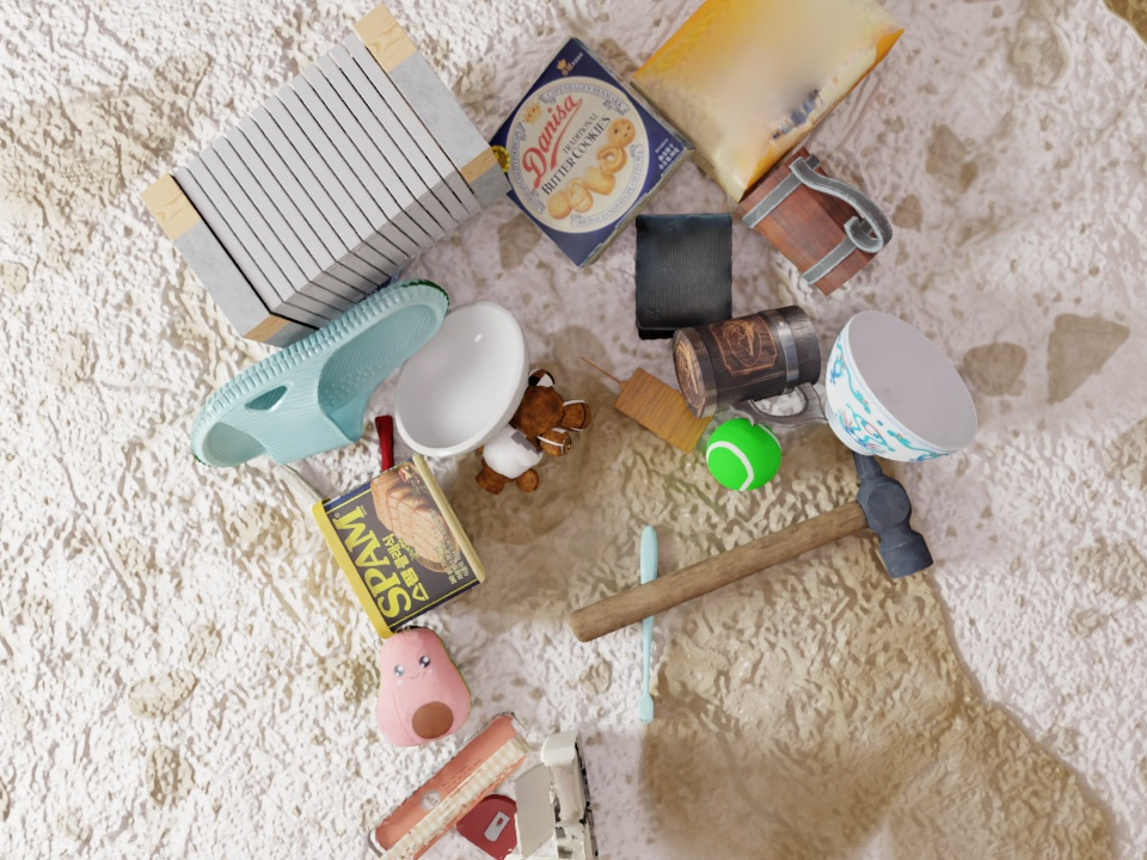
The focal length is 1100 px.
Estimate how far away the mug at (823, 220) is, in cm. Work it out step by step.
Edge pixels: (768, 175), (865, 265)
Real size ≈ 11.5 cm
Size in pixels = √((865 − 768)² + (265 − 175)²) = 132 px
Distance from the camera = focal length × real size / size in pixels = 1100 × 11.5 / 132 = 95.8 cm
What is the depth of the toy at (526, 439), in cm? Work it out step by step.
Edge pixels: (550, 374), (478, 485)
Real size ≈ 12.1 cm
Size in pixels = √((550 − 478)² + (485 − 374)²) = 132 px
Distance from the camera = focal length × real size / size in pixels = 1100 × 12.1 / 132 = 100.8 cm
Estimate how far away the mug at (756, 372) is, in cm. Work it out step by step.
Edge pixels: (674, 364), (821, 364)
Real size ≈ 12.9 cm
Size in pixels = 821 − 674 = 147 px
Distance from the camera = focal length × real size / size in pixels = 1100 × 12.9 / 147 = 96.5 cm
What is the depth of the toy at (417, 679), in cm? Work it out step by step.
Edge pixels: (420, 627), (420, 745)
Real size ≈ 10.9 cm
Size in pixels = 745 − 627 = 118 px
Distance from the camera = focal length × real size / size in pixels = 1100 × 10.9 / 118 = 101.6 cm
